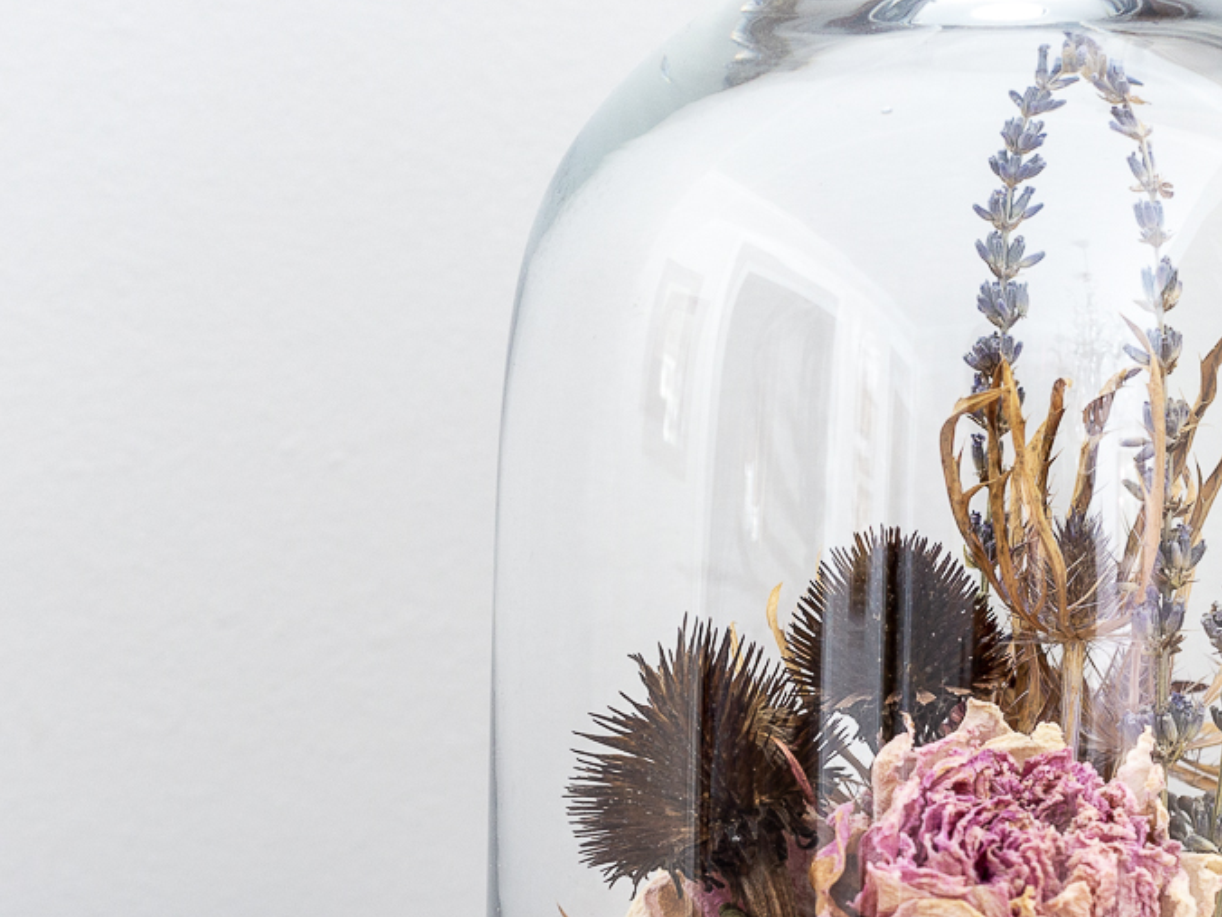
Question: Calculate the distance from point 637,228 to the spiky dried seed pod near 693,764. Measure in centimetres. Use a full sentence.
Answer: The segment joining point 637,228 and the spiky dried seed pod near 693,764 has a length of 9.1 centimeters.

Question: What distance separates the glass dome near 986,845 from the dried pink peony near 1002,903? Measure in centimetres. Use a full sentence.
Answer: The straight-line distance between the glass dome near 986,845 and the dried pink peony near 1002,903 is 0.9 centimeters.

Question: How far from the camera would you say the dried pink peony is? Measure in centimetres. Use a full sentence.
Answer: The dried pink peony is at a depth of 45.0 centimeters.

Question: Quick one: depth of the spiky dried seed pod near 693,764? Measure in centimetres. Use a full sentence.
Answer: The picture puts the spiky dried seed pod near 693,764 at a depth of 48.2 centimeters.

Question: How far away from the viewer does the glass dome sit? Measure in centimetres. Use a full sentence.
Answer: The glass dome is at a depth of 45.2 centimeters.

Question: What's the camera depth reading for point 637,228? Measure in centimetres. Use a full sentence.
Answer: From the lens, point 637,228 is about 50.9 centimeters away.

